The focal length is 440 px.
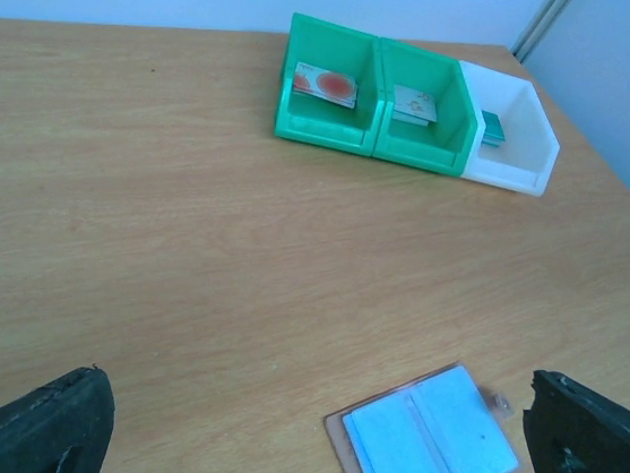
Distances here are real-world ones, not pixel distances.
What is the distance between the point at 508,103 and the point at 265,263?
46.7 cm

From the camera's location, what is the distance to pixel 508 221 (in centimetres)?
57.2

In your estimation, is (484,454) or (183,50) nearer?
(484,454)

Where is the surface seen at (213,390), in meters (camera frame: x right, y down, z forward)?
(-0.082, 0.125, 0.357)

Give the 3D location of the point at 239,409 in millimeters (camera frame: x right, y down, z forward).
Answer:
(-61, 139, 354)

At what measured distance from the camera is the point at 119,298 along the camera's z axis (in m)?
0.379

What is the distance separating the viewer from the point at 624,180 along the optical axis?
2.417 feet

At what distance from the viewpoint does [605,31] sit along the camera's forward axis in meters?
0.746

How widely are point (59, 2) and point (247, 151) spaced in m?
0.310

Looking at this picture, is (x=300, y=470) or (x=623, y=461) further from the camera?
(x=300, y=470)

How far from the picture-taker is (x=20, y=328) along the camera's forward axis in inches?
13.55

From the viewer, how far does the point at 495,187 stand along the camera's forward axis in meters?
0.605

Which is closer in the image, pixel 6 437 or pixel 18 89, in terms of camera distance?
pixel 6 437

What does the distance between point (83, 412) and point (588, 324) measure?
562 millimetres

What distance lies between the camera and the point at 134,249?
40.8cm

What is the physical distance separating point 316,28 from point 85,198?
0.361 meters

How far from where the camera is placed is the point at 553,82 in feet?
2.760
